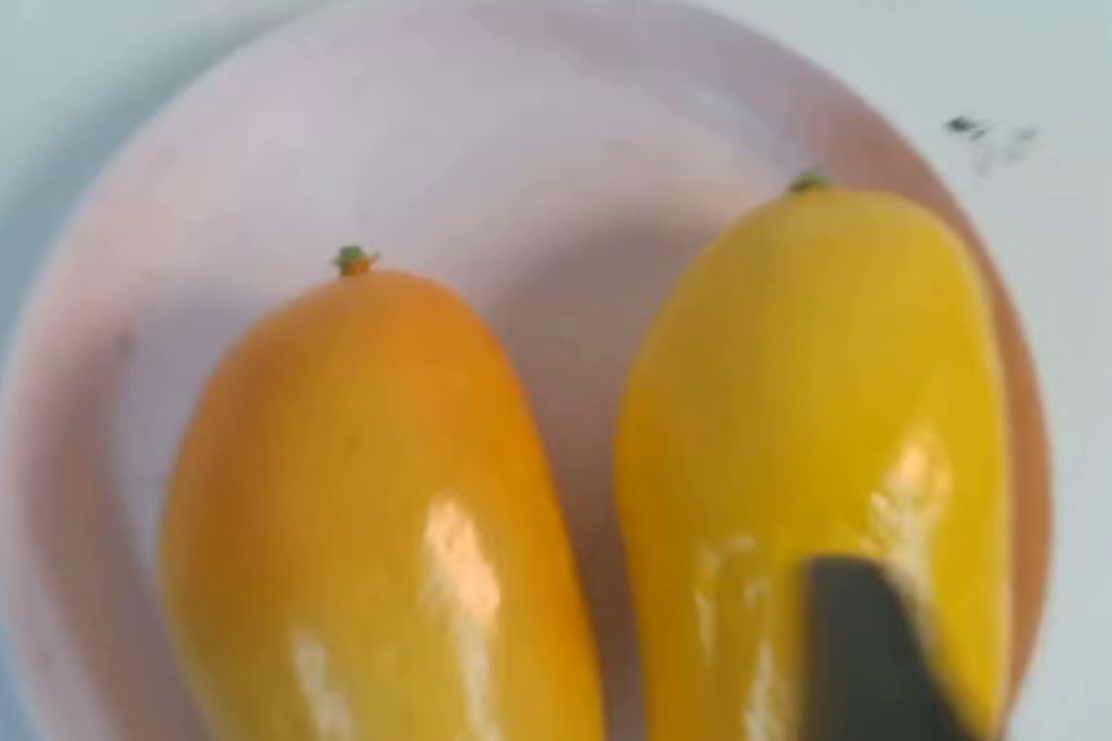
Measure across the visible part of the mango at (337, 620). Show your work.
Actual span ≈ 6.0 cm
Endpoints: (180, 662), (571, 559)
Span in the image = sqrt((571 - 180)^2 + (662 - 559)^2) = 404 px
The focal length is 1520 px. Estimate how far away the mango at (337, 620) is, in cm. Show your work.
Depth = focal length * actual span / span in the image = 1520 * 6.0 / 404 = 22.6 cm
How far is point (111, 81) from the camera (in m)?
0.28
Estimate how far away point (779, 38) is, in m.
0.28
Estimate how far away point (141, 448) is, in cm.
27.7
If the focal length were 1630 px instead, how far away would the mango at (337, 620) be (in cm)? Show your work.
Depth = focal length * actual span / span in the image = 1630 * 6.0 / 404 = 24.2 cm
